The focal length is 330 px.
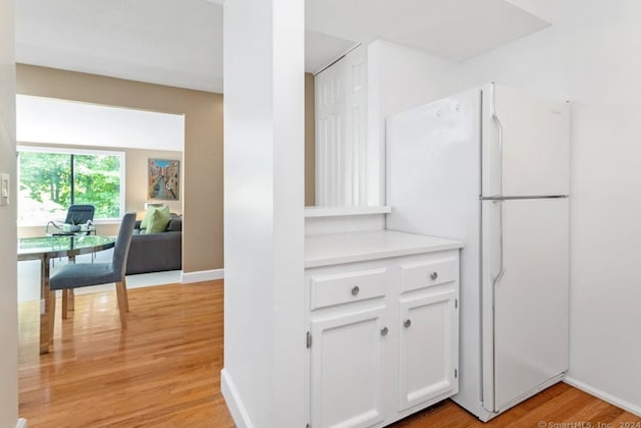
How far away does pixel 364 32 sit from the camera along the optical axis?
216cm

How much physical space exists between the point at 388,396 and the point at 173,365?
145cm

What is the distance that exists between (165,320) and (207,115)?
256cm

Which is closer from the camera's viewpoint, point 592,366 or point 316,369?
point 316,369

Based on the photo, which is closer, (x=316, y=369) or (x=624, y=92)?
(x=316, y=369)

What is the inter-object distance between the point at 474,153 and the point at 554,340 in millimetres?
1202

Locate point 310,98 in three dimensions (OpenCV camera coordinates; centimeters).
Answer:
(-11, -120, 343)

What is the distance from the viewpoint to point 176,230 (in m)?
5.41

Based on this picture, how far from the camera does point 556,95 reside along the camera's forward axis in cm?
201

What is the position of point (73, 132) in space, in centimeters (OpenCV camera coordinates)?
(-489, -161, 653)

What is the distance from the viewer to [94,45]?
2.85 m

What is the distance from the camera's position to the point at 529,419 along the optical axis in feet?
5.35

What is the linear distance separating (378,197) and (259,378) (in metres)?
1.36

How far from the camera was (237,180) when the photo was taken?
161 centimetres

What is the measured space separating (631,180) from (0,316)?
292 cm

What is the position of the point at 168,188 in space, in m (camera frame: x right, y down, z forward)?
(-3.97, -0.68, 8.62)

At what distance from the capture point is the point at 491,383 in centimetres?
162

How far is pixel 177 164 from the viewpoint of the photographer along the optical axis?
8.76 m

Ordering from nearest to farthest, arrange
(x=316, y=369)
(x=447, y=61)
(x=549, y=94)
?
(x=316, y=369) → (x=549, y=94) → (x=447, y=61)

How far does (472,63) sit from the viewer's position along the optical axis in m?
2.50

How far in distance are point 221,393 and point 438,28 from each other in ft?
8.42

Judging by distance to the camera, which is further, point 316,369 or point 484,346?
point 484,346

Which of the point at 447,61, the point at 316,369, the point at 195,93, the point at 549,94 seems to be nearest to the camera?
the point at 316,369
